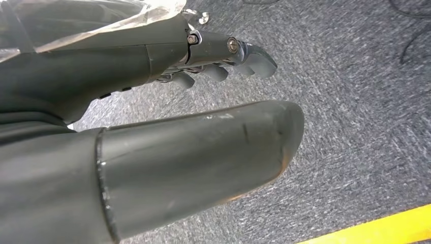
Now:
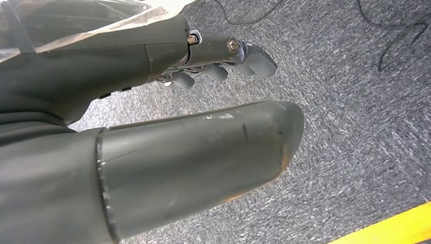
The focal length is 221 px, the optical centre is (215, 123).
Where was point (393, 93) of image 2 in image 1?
[413, 88]
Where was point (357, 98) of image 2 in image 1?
[373, 90]
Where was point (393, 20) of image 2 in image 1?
[423, 9]
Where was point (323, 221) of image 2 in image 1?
[325, 212]
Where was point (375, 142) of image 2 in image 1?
[387, 137]
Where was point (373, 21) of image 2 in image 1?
[401, 9]
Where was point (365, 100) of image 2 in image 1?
[382, 93]
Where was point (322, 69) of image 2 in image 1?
[339, 58]
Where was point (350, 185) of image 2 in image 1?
[356, 179]
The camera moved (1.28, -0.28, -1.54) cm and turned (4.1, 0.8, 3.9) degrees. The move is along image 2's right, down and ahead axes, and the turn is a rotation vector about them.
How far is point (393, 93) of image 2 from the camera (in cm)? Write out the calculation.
Match in image 1: (413, 88)
Lens distortion: small
Without the rotation = (413, 88) rotated by (-4.1, -0.8, -3.9) degrees = (403, 91)
Shift in x = 403 − 393 = 10 px
Pixels from centre = 403 − 215 = 188 px
Depth = (focal length × move right − pixels from centre × move ahead) ÷ shift = (221 × 1.28 − 188 × (-1.54)) ÷ 10 = (282.88 − (-289.52)) ÷ 10 = 572.4 ÷ 10 = 57.2 cm
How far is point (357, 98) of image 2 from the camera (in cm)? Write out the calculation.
Match in image 1: (373, 90)
Lens distortion: small
Without the rotation = (373, 90) rotated by (-4.1, -0.8, -3.9) degrees = (365, 96)
Shift in x = 365 − 357 = 8 px, too small to triangulate
Depth by eye ≈ 61.0 cm
